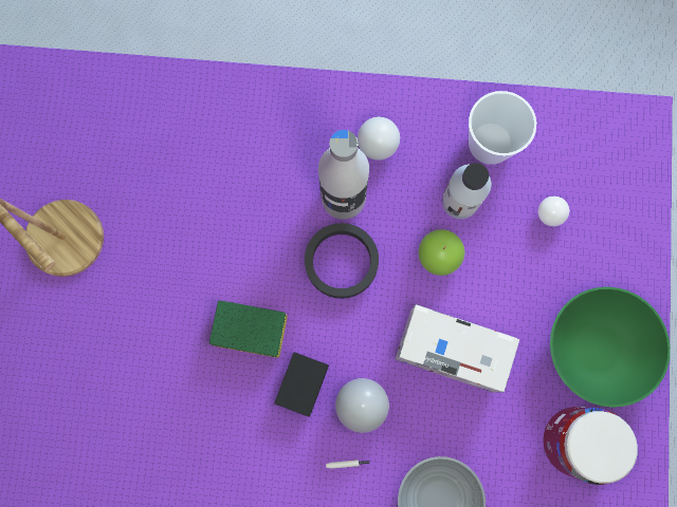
[request] What's the distance between the bottle at x=343, y=176 and the bowl at x=609, y=346, in millimetres? Roughly is fine. Spell it out.
[reply] four hundred twenty-three millimetres
[request] What distance is pixel x=139, y=222 from the camera at, in millimetres? Roughly is fine. Spell it out.
[reply] one thousand thirty-seven millimetres
[request] The jar at x=590, y=445 is how far from the camera, in millimetres? Roughly is fine. Spell it out.
[reply] eight hundred eighty-four millimetres
[request] Who is nearer to the camera, the bottle at x=343, y=176 or pixel x=264, y=108?
[reply] the bottle at x=343, y=176
[request] Give me the range from the camera to the bowl at x=609, y=346. Answer in millimetres. Roughly is fine. Spell it out.
[reply] one thousand millimetres
[request] depth from camera for the box at x=302, y=385
Answer in millimetres. Roughly is fine. Spell it out.
[reply] nine hundred sixty-seven millimetres
